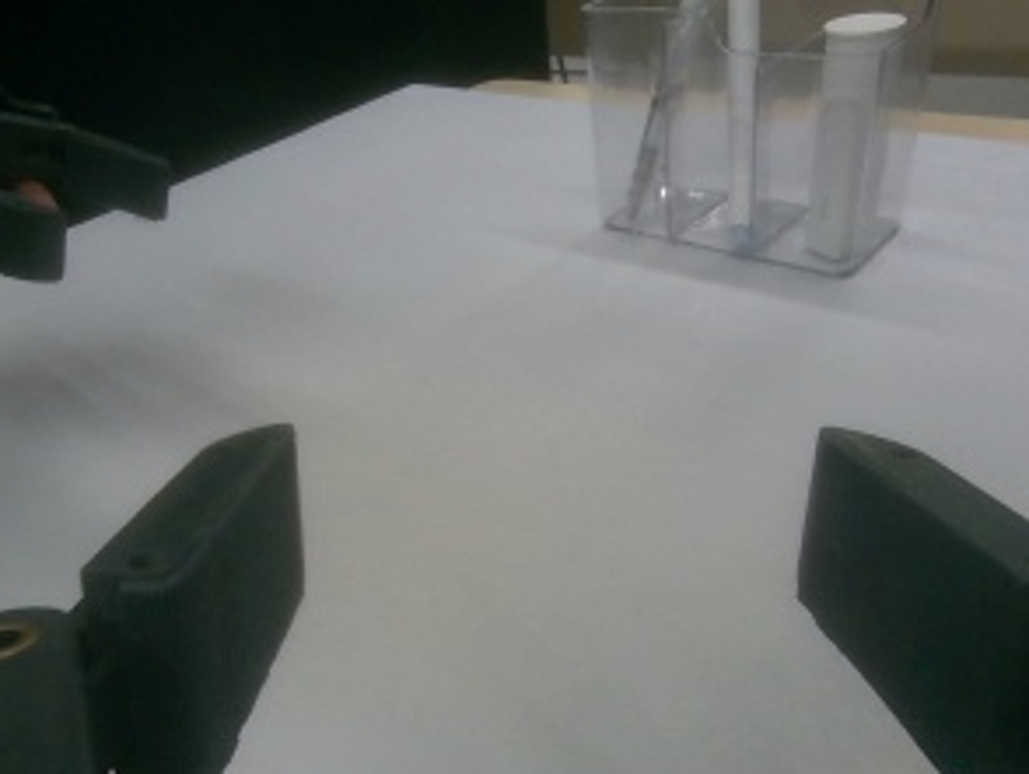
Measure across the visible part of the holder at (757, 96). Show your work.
Physical size ≈ 13.0 cm
Opposite edges: (596, 138), (911, 138)
Size in the image = 911 − 596 = 315 px
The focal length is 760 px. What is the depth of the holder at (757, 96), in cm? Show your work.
Distance = focal length × physical size ÷ size in the image = 760 × 13.0 ÷ 315 = 31.4 cm
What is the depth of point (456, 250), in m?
0.39
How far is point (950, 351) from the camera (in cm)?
26.3
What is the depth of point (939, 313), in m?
0.28
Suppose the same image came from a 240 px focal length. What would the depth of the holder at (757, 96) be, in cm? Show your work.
Distance = focal length × physical size ÷ size in the image = 240 × 13.0 ÷ 315 = 9.9 cm
